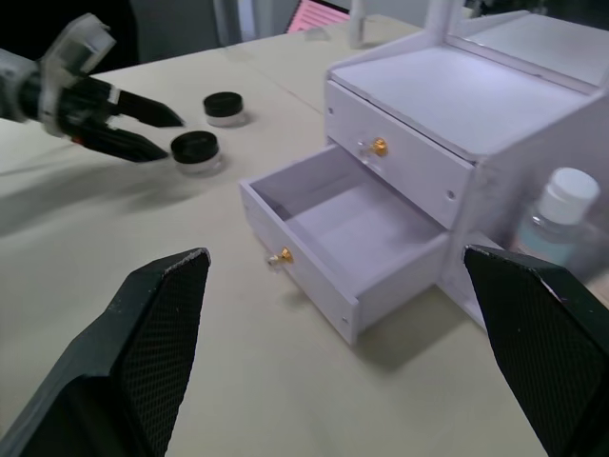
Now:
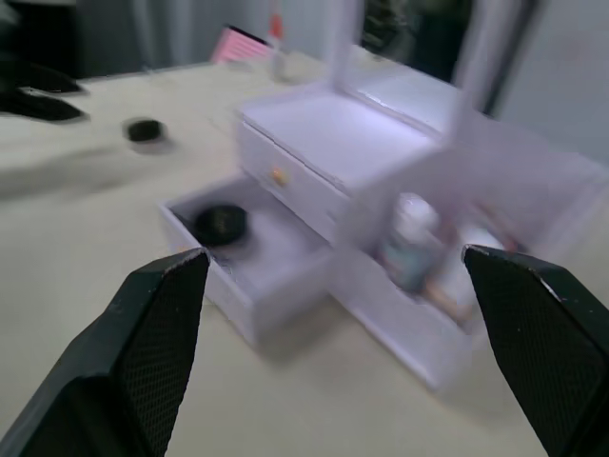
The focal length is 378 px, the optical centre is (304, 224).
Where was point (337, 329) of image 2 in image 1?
[447, 328]
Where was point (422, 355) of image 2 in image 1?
hidden
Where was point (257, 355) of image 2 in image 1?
[353, 354]
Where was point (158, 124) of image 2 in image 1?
[239, 96]
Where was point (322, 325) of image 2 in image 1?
[428, 322]
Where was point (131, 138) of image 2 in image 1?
[211, 113]
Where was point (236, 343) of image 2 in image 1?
[329, 338]
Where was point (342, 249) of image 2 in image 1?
[457, 233]
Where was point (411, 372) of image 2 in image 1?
hidden
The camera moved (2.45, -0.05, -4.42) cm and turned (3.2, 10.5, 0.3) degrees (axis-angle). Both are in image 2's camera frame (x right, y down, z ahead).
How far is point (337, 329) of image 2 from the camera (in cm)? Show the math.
In image 1: (447, 328)
Lens distortion: small
Without the rotation = (447, 328) rotated by (-3.2, -10.5, -0.3) degrees = (374, 345)
Disparity in x = 374 - 337 = 37 px
Pixels from centre = 374 - 304 = 70 px
Depth = (focal length * move right - pixels from centre * move ahead) / disparity = (378 * 2.45 - 70 * (-4.42)) / 37 = (926.1 - (-309.4)) / 37 = 1235.5 / 37 = 33.4 cm
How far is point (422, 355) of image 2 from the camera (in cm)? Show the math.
In image 1: hidden, so can't triangulate
Estimated depth ~ 28.7 cm
